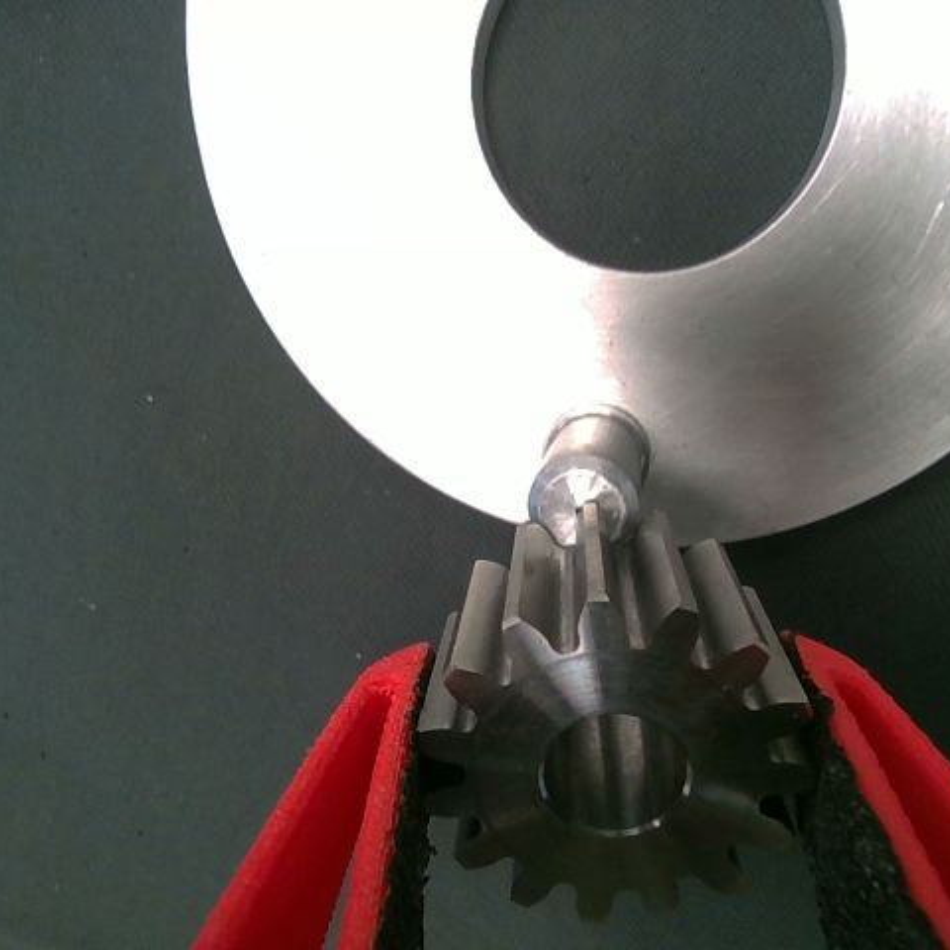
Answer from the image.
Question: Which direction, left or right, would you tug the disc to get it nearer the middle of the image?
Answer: left

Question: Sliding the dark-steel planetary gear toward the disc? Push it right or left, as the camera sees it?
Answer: right

